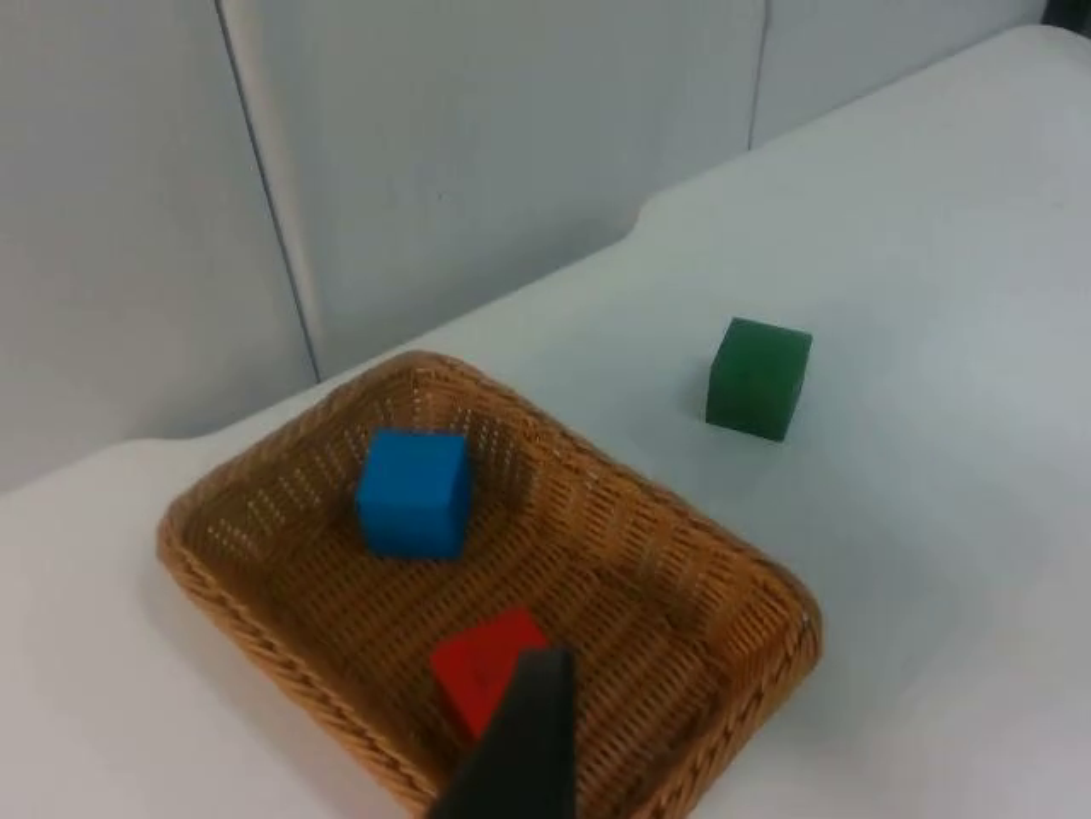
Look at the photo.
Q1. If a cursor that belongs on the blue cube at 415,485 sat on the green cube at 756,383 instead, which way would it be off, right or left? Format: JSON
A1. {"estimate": "right"}

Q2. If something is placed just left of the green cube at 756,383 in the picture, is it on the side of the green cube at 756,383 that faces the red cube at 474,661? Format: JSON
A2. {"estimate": "yes"}

